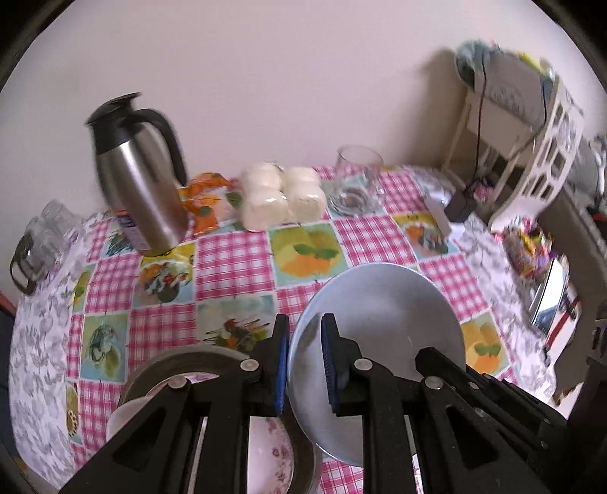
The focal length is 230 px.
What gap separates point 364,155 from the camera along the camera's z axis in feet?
1.26

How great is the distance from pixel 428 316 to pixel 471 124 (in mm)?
641

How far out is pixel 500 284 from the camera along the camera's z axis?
0.35m

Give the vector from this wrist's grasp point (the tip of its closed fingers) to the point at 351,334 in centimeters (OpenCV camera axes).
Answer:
(3.3, 1.3, 1.6)

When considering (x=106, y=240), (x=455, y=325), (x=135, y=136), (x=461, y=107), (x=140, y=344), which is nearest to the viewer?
(x=455, y=325)

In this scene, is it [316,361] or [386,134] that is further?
[386,134]

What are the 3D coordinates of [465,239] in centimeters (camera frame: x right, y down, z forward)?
(35.5, -4.8, 41.8)

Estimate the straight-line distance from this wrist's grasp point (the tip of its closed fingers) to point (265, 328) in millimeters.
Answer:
187

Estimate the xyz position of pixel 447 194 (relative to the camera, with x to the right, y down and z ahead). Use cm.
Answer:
(38.0, -17.6, 50.6)

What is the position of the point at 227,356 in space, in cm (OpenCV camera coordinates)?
(-7.8, 9.9, 22.0)

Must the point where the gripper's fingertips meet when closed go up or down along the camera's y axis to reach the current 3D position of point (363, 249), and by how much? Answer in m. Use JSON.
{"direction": "up", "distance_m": 0.056}

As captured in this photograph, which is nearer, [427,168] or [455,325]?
[455,325]

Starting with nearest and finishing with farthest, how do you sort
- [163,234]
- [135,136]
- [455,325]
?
1. [455,325]
2. [135,136]
3. [163,234]

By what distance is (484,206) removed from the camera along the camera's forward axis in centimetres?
48.3

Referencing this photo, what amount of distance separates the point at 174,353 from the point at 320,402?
18.4 cm

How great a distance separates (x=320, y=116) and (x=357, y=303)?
457 mm

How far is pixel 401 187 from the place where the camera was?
1.629 feet

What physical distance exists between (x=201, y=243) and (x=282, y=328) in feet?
1.08

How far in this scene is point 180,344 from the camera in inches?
10.99

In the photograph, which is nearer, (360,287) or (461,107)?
(360,287)

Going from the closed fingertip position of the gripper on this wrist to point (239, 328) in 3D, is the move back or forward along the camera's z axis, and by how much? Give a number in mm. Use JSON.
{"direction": "forward", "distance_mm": 171}

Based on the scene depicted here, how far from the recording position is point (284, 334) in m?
0.10

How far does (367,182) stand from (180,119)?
1.290ft

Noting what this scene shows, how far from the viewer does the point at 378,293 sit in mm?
146

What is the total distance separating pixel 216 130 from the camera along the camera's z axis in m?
0.41

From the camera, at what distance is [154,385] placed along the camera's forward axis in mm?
198

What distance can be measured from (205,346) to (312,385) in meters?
0.16
